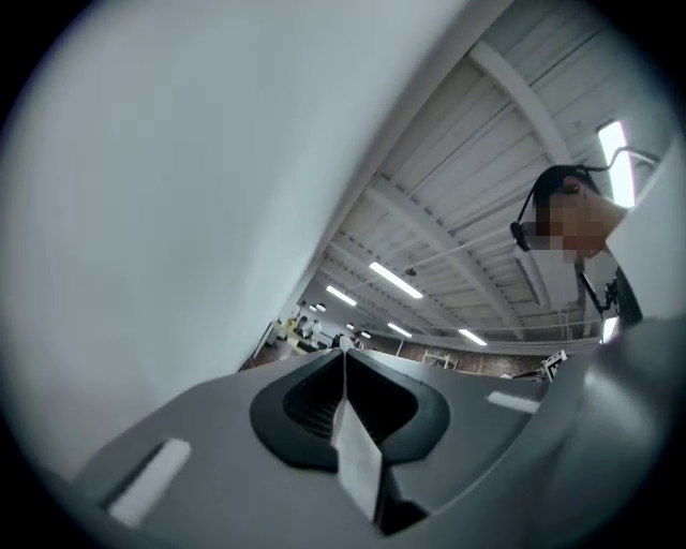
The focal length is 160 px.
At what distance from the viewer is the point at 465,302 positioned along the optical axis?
3.44 meters

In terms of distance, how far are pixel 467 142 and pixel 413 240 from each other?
1.76 meters

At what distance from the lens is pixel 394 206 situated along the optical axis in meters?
1.87

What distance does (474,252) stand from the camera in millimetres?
2128

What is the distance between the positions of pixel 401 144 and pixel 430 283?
3.06m

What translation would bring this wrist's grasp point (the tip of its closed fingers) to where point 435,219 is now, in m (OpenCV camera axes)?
(1.329, -0.806, 1.951)

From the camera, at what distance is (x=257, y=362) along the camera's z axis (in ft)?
8.13

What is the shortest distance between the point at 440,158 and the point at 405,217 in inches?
31.60

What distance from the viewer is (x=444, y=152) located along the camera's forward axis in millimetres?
1281

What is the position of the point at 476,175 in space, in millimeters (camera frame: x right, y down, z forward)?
(1433, -1031, 1272)

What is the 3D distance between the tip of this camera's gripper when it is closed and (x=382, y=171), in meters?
2.26

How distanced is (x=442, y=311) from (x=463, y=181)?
3697 millimetres

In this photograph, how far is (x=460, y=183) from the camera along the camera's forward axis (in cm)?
145.8

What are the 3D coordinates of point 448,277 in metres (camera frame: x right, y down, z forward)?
(2.198, 0.108, 2.985)

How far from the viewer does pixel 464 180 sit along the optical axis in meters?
1.40

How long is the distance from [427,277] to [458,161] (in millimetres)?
2580

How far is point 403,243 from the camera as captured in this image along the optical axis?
9.447 ft

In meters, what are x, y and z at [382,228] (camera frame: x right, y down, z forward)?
(0.727, -0.779, 2.825)

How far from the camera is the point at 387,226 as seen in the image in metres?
2.71

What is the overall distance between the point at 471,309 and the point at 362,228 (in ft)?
11.57
